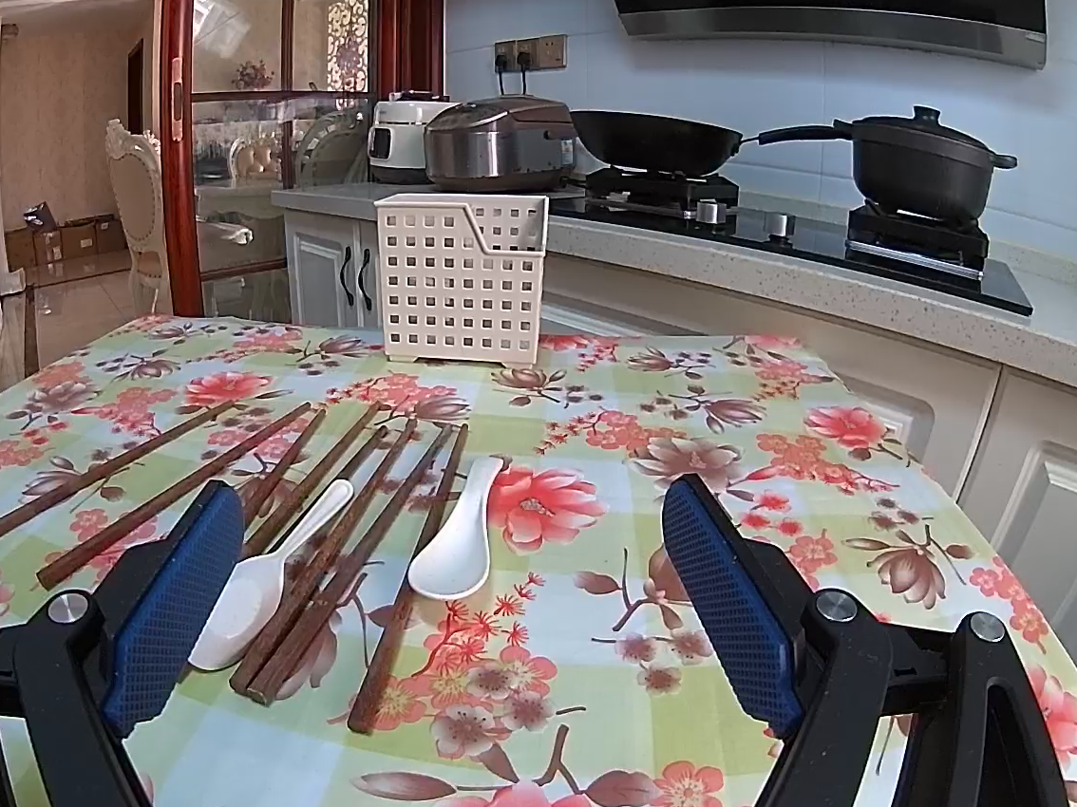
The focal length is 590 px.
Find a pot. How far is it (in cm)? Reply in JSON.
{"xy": [917, 165], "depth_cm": 54.3}
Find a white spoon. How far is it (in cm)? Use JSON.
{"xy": [248, 602], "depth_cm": 21.8}
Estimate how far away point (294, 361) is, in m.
0.540
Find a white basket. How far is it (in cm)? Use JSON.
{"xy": [459, 259], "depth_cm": 49.5}
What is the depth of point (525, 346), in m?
0.512
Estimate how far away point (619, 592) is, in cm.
25.1
